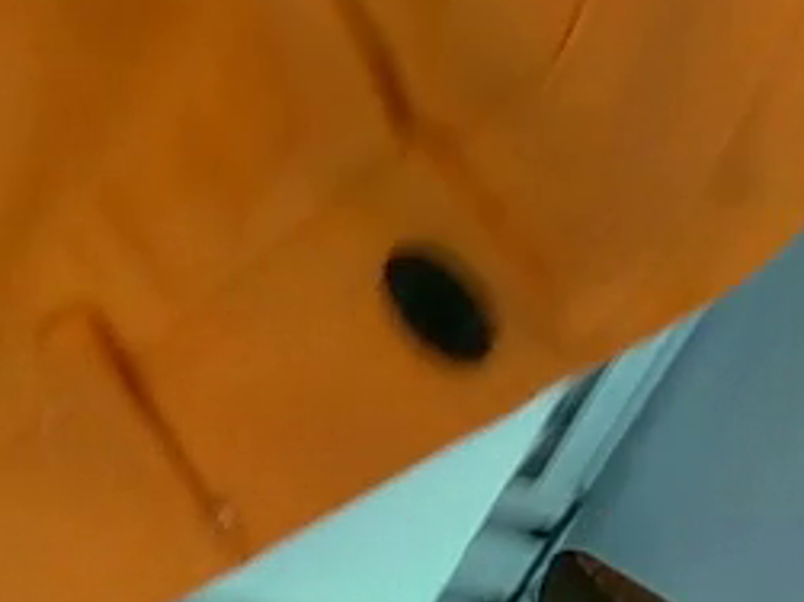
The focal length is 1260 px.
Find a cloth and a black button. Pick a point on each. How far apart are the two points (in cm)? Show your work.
Cloth: pixel (30, 30), depth ≈ 20.4 cm
Black button: pixel (437, 302), depth ≈ 20.3 cm
Offset in the image plane ≈ 8.0 cm
Depth offset = 20.4 − 20.3 = 0.1 cm
Distance = √(offset in the image plane² + depth offset²) = √(8.0² + 0.1²) = 8.0 cm
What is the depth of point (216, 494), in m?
0.230
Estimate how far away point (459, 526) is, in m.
0.313
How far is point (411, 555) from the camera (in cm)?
32.0
